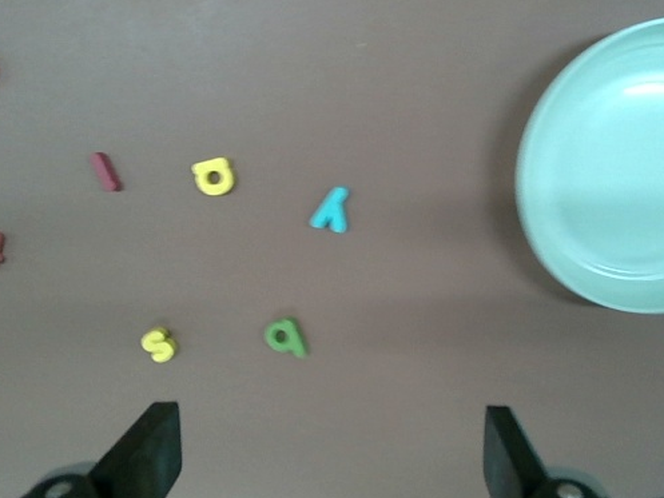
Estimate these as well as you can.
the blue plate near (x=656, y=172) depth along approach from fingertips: 20.7 cm
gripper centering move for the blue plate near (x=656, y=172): Right 21.5 cm, up 7.6 cm
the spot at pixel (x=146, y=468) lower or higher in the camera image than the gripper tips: Lower
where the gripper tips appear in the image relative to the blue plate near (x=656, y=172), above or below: Below
